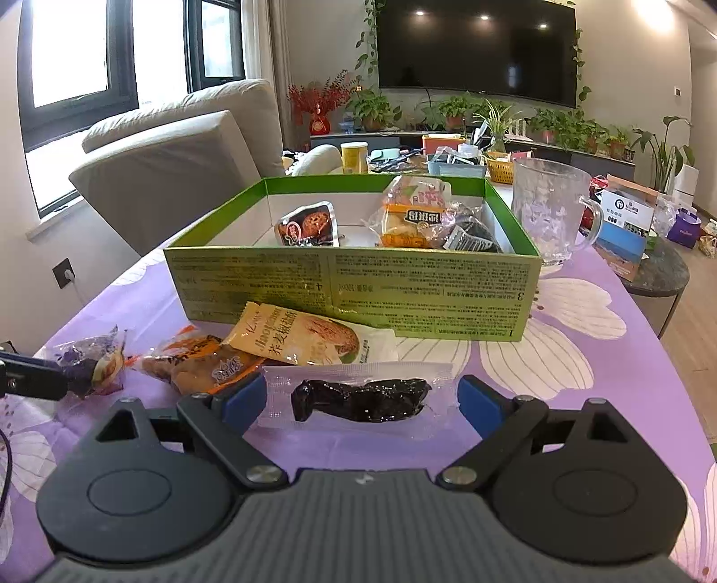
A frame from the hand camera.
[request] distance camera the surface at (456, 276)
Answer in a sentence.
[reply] The distance from the camera to the surface at (456, 276) is 7.8 inches.
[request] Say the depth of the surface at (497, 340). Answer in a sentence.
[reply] The distance from the camera to the surface at (497, 340) is 8.7 inches.
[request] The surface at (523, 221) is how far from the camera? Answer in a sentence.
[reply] From the look of it, the surface at (523, 221) is 12.0 inches from the camera.
